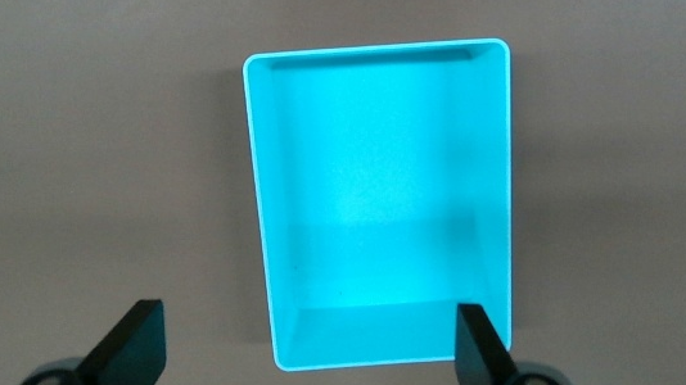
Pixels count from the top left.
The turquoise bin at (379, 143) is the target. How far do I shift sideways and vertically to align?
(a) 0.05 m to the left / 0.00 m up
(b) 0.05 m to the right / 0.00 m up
(b)
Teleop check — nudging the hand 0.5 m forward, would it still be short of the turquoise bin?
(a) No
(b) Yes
(a)
